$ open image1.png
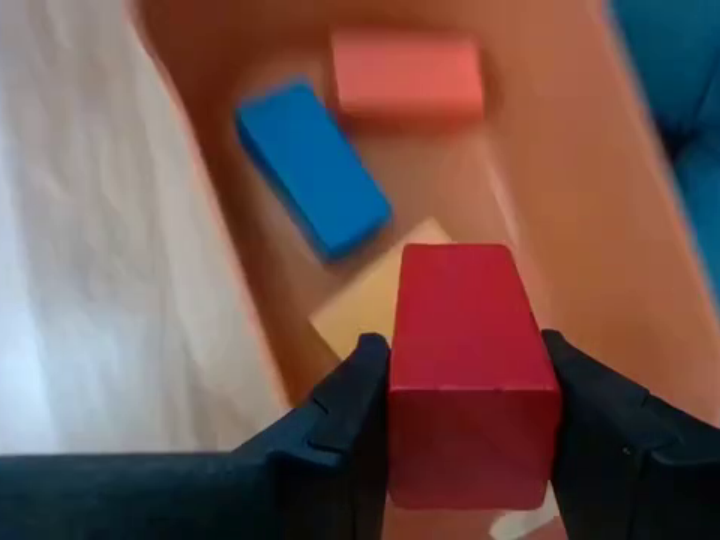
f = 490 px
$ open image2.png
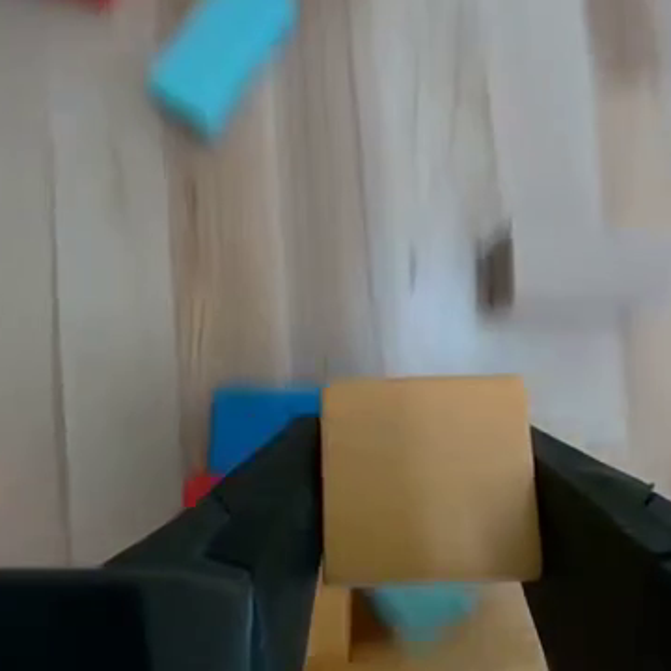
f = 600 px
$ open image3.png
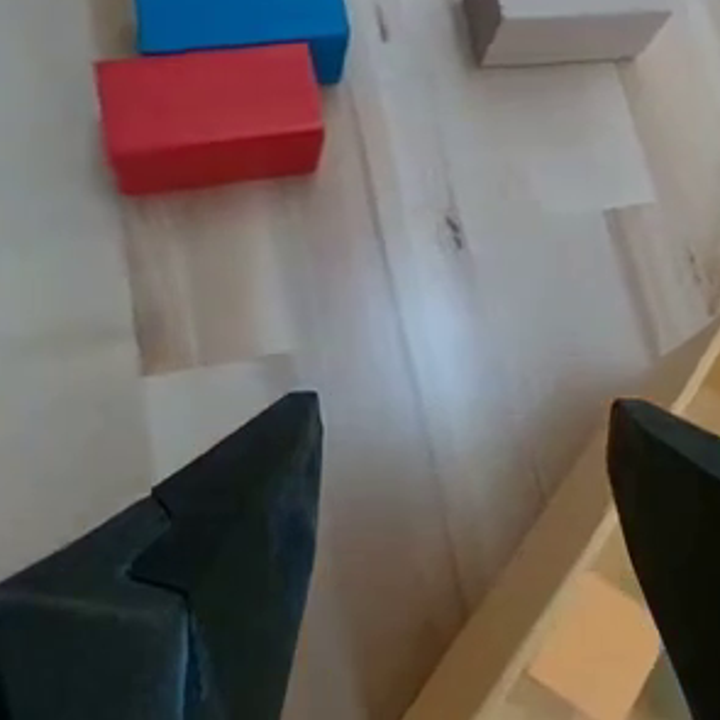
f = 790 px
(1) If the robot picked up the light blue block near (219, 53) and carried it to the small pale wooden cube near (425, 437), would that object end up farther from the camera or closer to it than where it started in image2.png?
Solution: closer
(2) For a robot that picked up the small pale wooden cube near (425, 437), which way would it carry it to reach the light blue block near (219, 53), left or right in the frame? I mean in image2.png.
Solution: left
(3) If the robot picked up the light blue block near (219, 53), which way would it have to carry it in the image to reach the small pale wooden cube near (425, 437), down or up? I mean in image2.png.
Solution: down
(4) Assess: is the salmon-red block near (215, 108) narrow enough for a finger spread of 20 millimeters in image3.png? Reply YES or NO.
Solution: NO
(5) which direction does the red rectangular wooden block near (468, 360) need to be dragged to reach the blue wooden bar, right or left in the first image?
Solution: left
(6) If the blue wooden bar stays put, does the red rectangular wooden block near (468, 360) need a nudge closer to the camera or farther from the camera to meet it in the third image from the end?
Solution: farther
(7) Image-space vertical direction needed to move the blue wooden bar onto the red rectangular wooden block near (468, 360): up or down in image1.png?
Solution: down
